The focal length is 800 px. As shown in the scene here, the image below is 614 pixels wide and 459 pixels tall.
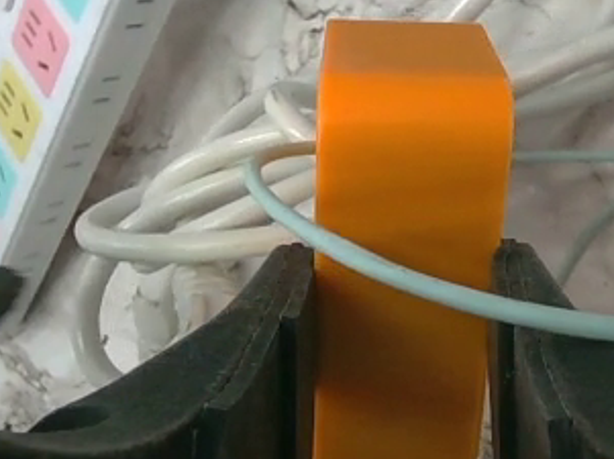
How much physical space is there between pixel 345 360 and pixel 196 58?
0.844 feet

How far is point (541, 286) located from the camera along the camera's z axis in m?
0.115

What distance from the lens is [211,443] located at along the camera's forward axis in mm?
78

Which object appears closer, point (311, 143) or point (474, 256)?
point (474, 256)

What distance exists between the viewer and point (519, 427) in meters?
0.107

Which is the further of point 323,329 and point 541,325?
point 323,329

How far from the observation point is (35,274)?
17.19 inches

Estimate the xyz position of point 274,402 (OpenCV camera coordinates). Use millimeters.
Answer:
(-4, 21, 103)

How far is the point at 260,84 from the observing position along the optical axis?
0.339 m

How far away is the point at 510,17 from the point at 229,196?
0.112 metres

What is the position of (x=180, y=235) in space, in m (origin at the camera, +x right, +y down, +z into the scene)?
(-0.029, 0.001, 0.200)

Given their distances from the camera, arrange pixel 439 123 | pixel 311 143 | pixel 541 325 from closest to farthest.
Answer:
pixel 541 325 < pixel 439 123 < pixel 311 143

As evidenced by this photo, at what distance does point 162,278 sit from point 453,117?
0.237 meters

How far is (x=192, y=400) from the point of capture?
8.4 cm

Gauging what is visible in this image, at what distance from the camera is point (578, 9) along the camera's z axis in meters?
0.230

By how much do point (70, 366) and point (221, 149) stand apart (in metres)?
0.275

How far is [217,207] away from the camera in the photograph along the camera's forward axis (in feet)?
0.686

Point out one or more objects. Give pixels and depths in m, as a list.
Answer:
- orange power strip (408,178): 0.124 m
- white power strip (33,56): 0.343 m
